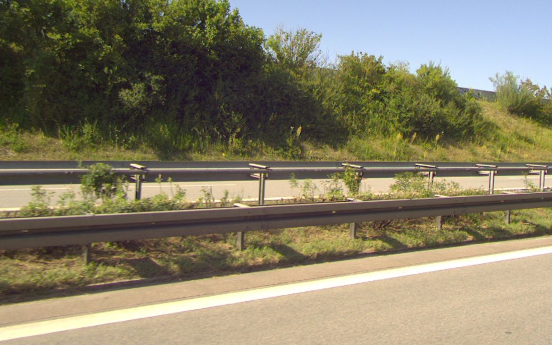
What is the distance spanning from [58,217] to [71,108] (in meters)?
18.6

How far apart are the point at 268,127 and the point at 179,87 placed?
5766 millimetres

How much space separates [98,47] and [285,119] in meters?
11.0

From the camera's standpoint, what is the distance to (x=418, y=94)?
35.5 m

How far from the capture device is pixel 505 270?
21.4 ft

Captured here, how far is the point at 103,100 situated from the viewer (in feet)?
73.6

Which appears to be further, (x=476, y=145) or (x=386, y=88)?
(x=476, y=145)

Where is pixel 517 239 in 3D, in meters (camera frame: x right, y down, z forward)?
(4.31, 1.13, 9.01)

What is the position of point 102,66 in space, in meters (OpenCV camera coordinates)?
(-7.89, -4.64, 21.73)

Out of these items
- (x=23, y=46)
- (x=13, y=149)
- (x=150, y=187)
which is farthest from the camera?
(x=23, y=46)

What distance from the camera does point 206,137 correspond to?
80.4 ft

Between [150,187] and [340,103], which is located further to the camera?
[340,103]

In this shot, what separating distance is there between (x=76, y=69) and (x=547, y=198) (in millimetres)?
19301

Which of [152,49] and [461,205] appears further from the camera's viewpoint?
[152,49]

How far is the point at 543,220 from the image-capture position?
1023cm

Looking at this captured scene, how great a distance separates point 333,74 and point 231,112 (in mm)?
11771

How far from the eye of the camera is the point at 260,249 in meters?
6.61

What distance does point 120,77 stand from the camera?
72.3 feet

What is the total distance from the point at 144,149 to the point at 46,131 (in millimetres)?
4262

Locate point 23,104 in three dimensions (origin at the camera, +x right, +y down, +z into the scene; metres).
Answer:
(-11.30, -2.92, 21.26)

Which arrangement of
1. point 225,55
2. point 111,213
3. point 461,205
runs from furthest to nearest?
1. point 225,55
2. point 461,205
3. point 111,213

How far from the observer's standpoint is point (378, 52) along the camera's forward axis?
35.9 meters

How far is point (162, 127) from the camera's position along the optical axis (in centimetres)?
2219
